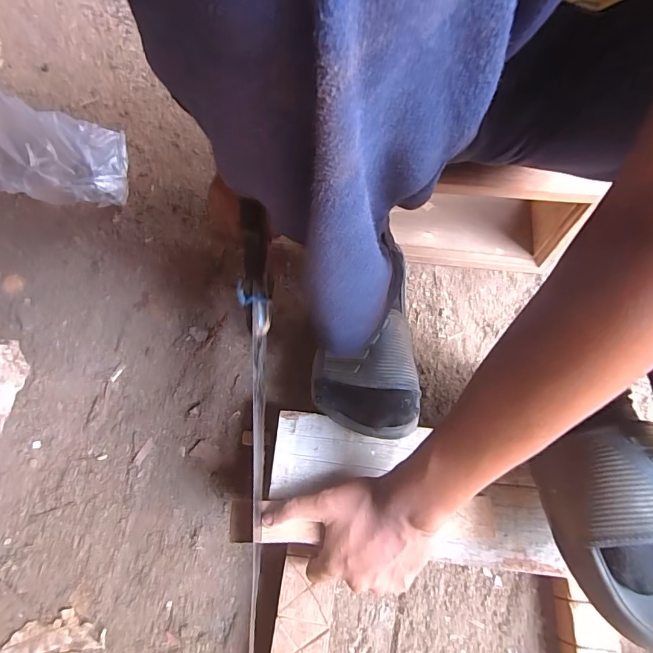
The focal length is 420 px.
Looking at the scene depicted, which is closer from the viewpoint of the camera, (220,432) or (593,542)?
(593,542)

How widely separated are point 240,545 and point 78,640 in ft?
0.582

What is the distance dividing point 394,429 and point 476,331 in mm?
242

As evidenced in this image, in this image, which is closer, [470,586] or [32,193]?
[470,586]

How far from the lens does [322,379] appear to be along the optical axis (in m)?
0.413

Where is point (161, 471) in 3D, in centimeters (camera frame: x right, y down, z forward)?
(-19.1, 16.8, 45.9)

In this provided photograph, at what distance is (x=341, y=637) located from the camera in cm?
39.9

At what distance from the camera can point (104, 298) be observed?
56.5 centimetres

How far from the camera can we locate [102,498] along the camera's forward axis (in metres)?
0.441

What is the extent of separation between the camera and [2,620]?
38.8cm

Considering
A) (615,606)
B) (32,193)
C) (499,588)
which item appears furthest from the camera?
(32,193)

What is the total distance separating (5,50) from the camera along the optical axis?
824mm

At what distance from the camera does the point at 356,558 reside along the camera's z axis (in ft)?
1.052

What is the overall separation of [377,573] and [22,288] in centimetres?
60.2

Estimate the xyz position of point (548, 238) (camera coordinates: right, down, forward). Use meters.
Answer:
(0.265, -0.104, 0.531)

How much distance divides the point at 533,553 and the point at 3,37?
1.246m

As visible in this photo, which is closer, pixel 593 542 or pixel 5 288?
pixel 593 542

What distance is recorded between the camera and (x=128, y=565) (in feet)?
1.368

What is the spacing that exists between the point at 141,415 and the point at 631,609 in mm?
472

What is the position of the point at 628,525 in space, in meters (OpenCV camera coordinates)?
(0.199, 0.133, 0.286)

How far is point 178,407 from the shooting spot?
491 millimetres

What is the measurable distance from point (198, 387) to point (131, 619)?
0.820 feet

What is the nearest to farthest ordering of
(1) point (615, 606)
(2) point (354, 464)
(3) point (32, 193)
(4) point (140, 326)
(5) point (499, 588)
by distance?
(1) point (615, 606) → (2) point (354, 464) → (5) point (499, 588) → (4) point (140, 326) → (3) point (32, 193)
